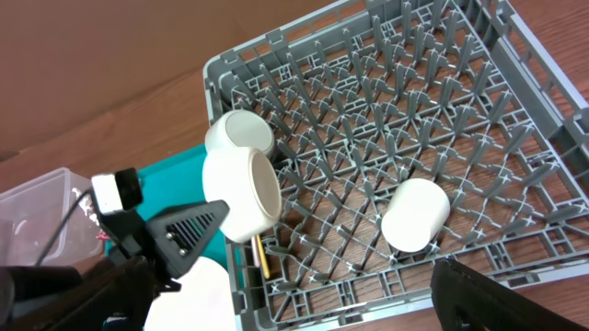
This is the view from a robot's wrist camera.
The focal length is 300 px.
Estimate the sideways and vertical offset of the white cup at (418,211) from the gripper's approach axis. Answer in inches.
5.7in to the right, 4.8in down
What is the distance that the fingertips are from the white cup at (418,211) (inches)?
approx. 11.5in
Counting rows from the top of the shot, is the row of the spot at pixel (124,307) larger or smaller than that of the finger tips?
larger
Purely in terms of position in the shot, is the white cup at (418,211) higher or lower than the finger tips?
higher
